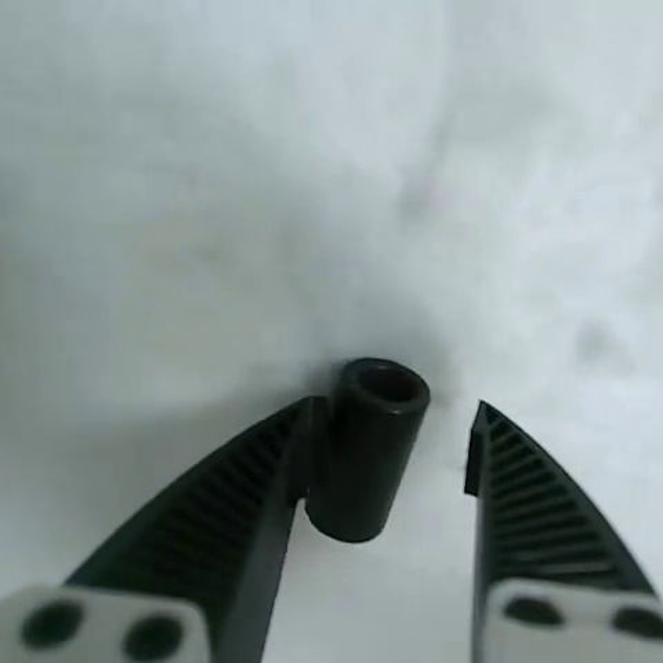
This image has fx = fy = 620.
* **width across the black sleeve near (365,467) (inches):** 0.6
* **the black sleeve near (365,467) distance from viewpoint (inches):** 4.8
